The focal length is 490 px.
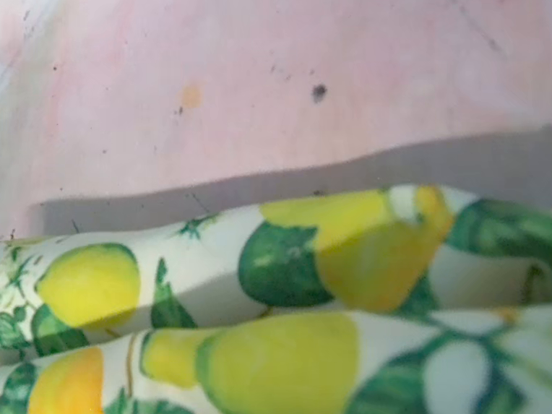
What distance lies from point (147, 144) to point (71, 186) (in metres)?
0.029

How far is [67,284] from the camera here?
9.6cm

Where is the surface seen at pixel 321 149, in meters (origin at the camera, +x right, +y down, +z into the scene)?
(0.008, -0.011, 0.106)

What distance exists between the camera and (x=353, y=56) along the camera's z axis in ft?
0.351

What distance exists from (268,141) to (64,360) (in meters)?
0.061

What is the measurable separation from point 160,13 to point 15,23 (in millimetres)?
66

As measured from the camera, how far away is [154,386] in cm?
7.6

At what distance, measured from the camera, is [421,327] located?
6.8 centimetres

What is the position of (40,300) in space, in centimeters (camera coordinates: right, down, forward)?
(-5.1, 1.9, 9.7)

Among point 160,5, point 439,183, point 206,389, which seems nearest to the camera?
point 206,389

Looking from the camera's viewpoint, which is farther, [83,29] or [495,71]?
[83,29]

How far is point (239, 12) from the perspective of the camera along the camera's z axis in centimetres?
12.0

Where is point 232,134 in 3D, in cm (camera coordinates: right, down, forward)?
(-1.1, -1.5, 11.5)

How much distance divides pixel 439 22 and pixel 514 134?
0.94 inches

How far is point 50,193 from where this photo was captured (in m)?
0.138

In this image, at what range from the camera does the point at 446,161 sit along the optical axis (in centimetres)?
9.6

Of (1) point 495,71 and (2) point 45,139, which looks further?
(2) point 45,139

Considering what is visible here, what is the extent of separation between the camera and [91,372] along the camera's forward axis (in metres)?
0.082

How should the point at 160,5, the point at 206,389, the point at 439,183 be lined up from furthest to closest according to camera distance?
1. the point at 160,5
2. the point at 439,183
3. the point at 206,389

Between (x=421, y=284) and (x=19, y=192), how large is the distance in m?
0.123

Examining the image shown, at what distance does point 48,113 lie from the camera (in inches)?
5.67

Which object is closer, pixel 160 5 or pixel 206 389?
pixel 206 389

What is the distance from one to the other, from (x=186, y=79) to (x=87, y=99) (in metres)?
0.035
